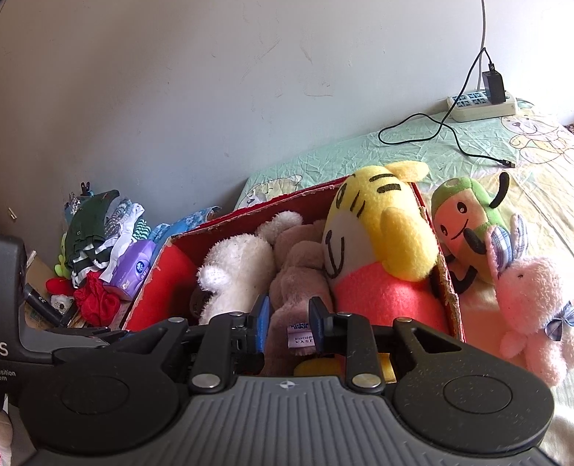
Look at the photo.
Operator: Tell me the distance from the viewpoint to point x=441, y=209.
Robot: Approximately 26.3 centimetres.
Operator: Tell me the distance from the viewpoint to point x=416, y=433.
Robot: Approximately 3.7 centimetres.
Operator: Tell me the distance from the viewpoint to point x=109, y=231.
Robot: Approximately 62.3 centimetres.
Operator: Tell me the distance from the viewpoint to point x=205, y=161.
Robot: Approximately 72.0 centimetres.
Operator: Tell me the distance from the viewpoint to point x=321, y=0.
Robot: Approximately 41.9 centimetres.
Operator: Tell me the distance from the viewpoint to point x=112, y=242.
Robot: Approximately 62.8 centimetres.
